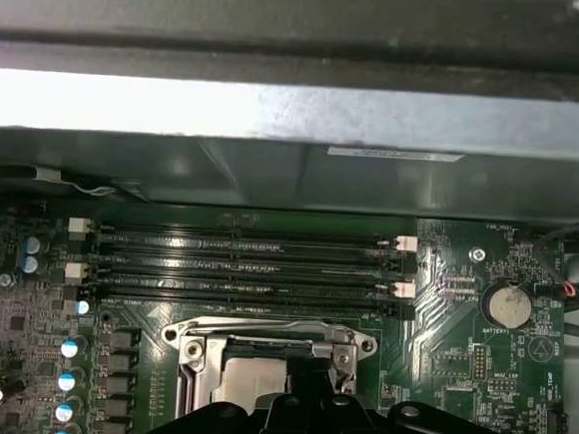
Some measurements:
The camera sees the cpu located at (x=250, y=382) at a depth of 0.179 m.
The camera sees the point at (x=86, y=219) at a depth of 0.175 m.
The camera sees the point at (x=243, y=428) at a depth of 0.102 m.
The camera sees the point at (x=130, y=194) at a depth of 0.190 m.
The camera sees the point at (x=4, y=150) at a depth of 0.121 m.
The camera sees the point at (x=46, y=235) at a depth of 0.190 m.
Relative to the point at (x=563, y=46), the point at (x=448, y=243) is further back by 0.149 m.
